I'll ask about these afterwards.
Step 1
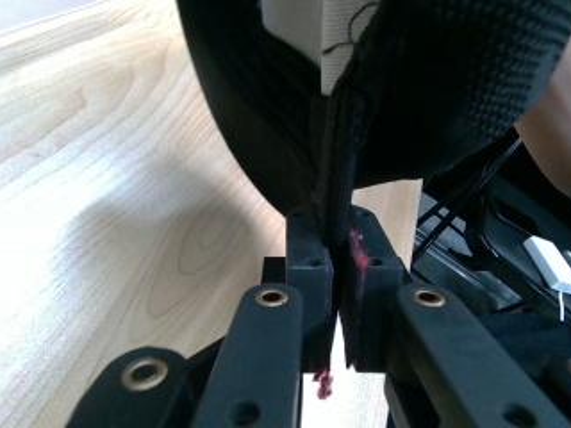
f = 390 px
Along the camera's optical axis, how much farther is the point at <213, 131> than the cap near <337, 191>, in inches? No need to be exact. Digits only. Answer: 8
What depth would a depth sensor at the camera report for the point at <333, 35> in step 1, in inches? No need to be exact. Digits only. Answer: 3
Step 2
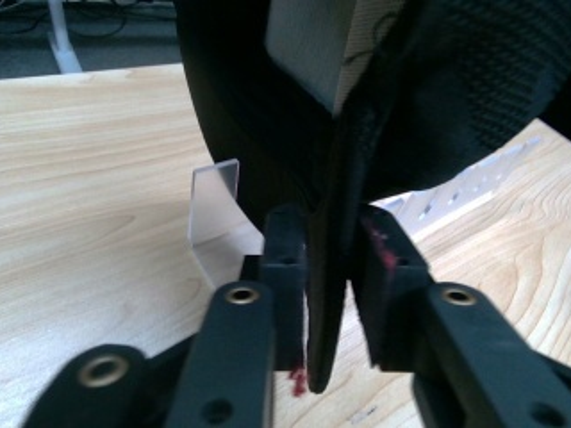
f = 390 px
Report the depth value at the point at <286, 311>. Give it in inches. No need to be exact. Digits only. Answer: 3
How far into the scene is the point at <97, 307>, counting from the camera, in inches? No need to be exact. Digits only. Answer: 8
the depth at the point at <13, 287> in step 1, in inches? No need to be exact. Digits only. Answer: 7
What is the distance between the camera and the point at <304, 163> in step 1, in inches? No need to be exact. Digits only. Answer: 5
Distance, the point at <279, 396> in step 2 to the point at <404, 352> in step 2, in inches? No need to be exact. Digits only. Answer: 6
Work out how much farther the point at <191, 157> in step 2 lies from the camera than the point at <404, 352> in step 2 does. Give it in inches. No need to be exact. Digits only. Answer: 9
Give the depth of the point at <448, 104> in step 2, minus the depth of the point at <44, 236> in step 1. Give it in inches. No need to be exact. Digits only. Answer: -5
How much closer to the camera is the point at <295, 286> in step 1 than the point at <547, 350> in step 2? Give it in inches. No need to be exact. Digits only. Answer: 7
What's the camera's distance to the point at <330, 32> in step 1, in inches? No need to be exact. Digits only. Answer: 3
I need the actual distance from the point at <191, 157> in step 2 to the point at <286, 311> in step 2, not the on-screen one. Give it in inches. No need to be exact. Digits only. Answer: 10
